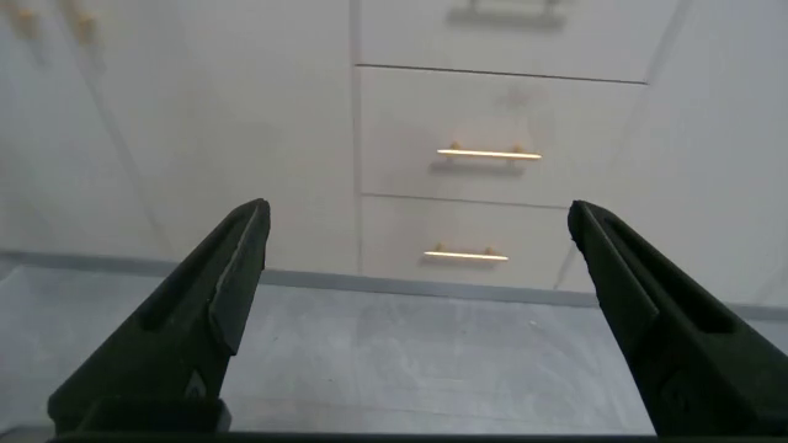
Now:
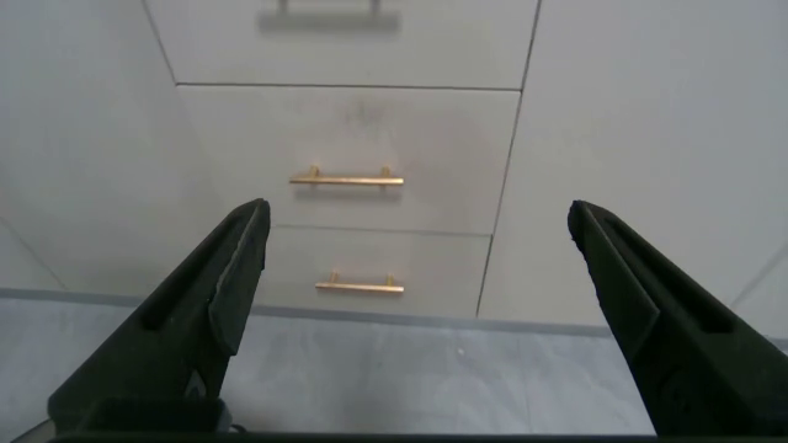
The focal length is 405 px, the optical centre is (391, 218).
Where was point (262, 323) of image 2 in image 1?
[349, 295]
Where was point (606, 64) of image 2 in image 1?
[714, 64]
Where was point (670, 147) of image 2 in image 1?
[747, 132]
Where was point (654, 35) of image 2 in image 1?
[755, 42]
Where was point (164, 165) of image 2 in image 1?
[322, 138]
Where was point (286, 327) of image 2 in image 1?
[376, 300]
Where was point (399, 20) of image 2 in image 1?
[564, 20]
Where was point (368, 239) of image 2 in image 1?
[481, 211]
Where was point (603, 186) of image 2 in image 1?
[689, 165]
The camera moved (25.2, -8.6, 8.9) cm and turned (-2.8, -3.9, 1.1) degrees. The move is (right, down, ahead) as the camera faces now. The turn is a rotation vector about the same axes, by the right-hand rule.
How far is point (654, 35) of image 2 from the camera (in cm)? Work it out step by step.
Match in image 1: (755, 42)
Lens distortion: small
With the camera's turn undone = (755, 42) rotated by (2.8, 3.9, -1.1) degrees = (814, -3)
Parallax in x = 814 − 654 = 160 px
Pixels from centre = 814 − 391 = 423 px
Depth = (focal length × move right − pixels from centre × move ahead) / parallax = (405 × 25.2 − 423 × 8.9) / 160 = (10206 − 3764.7) / 160 = 6441.3 / 160 = 40.3 cm
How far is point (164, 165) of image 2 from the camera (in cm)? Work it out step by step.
Match in image 1: (322, 138)
Lens distortion: small
With the camera's turn undone = (322, 138) rotated by (2.8, 3.9, -1.1) degrees = (348, 119)
Parallax in x = 348 − 164 = 184 px
Pixels from centre = 348 − 391 = -43 px
Depth = (focal length × move right − pixels from centre × move ahead) / parallax = (405 × 25.2 − (-43) × 8.9) / 184 = (10206 − (-382.7)) / 184 = 10588.7 / 184 = 57.5 cm
